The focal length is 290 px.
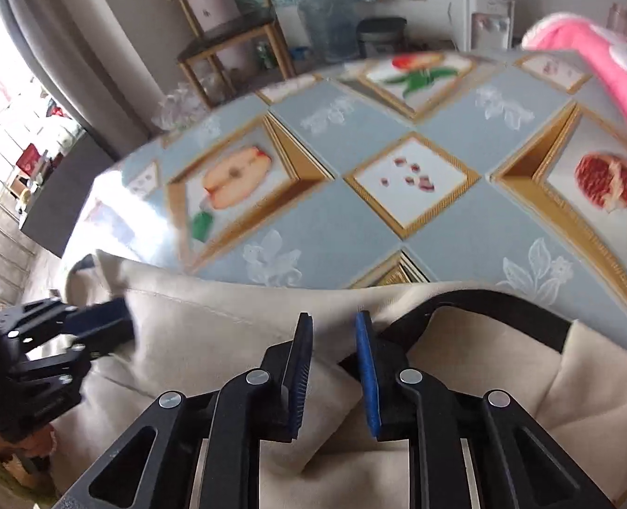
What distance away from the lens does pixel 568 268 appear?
10.8 cm

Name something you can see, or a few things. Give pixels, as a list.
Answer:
- garment (215, 334)

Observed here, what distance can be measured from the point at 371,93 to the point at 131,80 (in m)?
1.580

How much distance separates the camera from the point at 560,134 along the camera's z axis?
0.467 feet

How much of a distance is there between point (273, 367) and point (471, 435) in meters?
0.065

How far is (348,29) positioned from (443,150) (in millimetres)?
1437

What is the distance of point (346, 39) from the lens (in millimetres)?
1176

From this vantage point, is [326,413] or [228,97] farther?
[228,97]

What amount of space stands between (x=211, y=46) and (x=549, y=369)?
48.42 inches

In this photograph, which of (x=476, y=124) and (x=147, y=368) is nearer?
(x=147, y=368)

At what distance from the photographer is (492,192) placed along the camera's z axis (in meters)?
0.151

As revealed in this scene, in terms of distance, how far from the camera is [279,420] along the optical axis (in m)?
0.067

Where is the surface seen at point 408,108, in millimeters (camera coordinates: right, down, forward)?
(81, -128, 216)

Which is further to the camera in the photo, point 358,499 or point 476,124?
point 476,124

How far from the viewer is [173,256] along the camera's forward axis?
0.218 metres

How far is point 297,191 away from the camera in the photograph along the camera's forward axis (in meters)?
0.209

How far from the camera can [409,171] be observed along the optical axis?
18.4 centimetres

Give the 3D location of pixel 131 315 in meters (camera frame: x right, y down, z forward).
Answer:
(-0.128, 0.042, 0.169)
